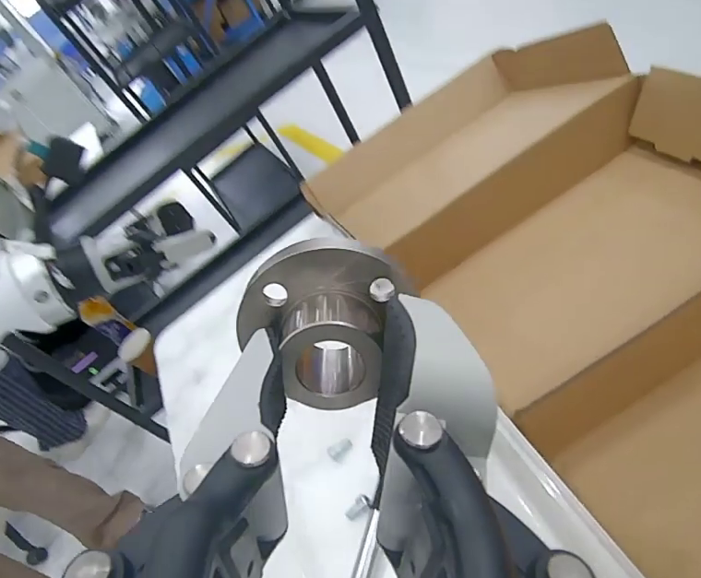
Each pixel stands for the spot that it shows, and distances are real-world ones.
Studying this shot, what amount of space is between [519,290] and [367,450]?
7.86 inches

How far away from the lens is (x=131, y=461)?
4.477 ft

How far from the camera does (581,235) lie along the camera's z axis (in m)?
0.416

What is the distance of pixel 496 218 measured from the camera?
18.14 inches

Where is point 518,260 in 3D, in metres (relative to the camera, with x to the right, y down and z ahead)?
(0.164, -0.025, 0.436)

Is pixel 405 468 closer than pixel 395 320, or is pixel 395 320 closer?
pixel 405 468

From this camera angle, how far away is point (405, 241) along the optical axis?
43.8 cm

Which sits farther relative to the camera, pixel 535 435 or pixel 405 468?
pixel 535 435

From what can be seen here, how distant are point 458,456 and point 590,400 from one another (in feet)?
0.877

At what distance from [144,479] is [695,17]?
234.5 centimetres

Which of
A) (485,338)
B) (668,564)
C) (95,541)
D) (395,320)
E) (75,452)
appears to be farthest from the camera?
(75,452)

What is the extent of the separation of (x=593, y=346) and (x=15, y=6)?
396.3 cm

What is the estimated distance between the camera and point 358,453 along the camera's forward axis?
0.374 m

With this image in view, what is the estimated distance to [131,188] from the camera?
0.674 metres

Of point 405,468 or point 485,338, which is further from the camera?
point 485,338

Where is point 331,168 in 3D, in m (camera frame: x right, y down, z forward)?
(-0.028, -0.158, 0.606)

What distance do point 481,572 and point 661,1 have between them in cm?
221.4

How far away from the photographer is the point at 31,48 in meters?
2.988

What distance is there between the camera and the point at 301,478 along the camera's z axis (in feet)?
1.246

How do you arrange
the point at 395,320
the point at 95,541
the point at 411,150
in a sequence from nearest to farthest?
the point at 395,320, the point at 411,150, the point at 95,541

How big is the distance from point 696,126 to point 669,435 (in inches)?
10.52

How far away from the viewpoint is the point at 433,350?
0.098 m

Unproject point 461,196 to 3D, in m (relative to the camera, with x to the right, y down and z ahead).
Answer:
(0.107, -0.087, 0.437)
